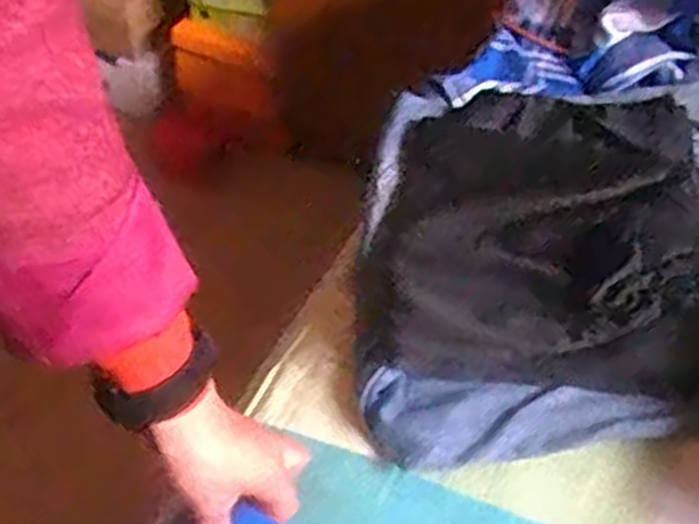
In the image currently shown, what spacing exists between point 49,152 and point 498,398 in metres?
0.35

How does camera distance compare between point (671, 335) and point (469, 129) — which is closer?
point (671, 335)

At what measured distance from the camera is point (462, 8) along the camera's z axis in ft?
4.05

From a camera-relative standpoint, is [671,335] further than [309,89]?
No

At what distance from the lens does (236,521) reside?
0.56 metres

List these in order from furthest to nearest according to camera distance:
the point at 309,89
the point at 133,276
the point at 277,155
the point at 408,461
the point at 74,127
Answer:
1. the point at 277,155
2. the point at 309,89
3. the point at 408,461
4. the point at 133,276
5. the point at 74,127

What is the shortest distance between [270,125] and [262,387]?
3.203 feet

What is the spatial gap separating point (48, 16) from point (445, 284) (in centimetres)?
39.0

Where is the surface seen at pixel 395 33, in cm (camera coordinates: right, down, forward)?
(6.6, -33.0, 130.8)

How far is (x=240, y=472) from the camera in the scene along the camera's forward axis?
50.9 centimetres

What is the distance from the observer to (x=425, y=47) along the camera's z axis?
129.5 cm

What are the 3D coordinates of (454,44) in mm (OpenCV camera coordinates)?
(147, -304, 1266)

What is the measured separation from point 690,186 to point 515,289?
0.17 meters

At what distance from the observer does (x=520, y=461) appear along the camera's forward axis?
1.945 ft

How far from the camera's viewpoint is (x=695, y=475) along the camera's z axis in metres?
0.58

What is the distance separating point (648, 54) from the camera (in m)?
0.86

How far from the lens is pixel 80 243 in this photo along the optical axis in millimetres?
403

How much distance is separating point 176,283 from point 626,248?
36.5cm

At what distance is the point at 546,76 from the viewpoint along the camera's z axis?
2.852ft

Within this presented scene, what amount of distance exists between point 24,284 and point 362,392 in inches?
10.97

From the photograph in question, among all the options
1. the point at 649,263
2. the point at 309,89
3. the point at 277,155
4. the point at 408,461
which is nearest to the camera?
the point at 408,461

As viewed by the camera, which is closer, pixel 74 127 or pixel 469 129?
pixel 74 127

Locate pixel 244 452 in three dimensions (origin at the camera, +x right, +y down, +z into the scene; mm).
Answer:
(-59, 107, 511)
